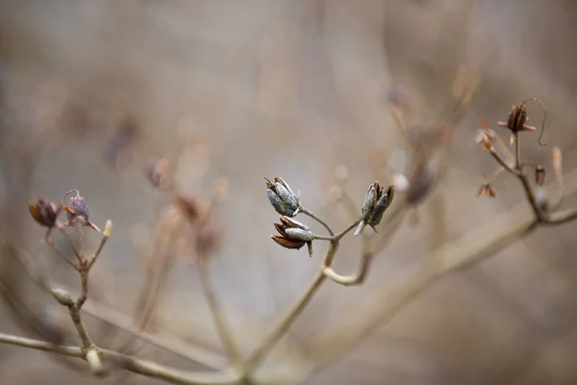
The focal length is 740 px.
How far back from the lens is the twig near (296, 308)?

Depth: 114 mm.

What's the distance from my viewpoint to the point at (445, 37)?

Roughly 204 mm from the viewpoint.

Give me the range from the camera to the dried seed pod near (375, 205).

Approximately 99 mm.

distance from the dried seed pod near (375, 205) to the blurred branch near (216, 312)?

~51 mm

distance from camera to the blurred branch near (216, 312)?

Looks like 138 mm.

